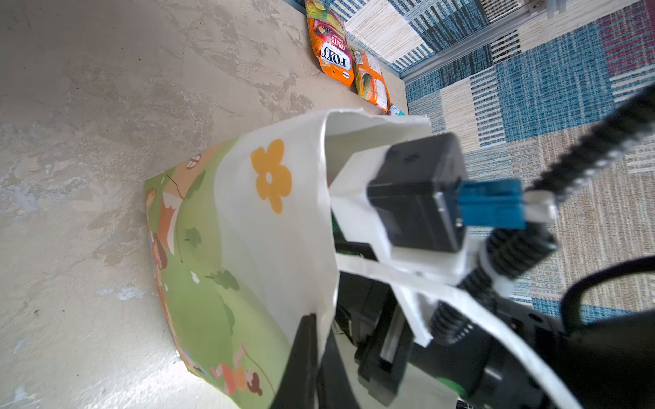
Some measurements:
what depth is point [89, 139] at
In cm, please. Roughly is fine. ~24 centimetres.
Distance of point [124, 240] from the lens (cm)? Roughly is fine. ~25 centimetres.
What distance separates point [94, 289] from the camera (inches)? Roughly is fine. ~9 inches.
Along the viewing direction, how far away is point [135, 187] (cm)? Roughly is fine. ~26 centimetres.
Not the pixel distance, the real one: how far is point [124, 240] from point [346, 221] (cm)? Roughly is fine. ~27 centimetres.
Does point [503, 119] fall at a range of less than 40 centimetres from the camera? No.
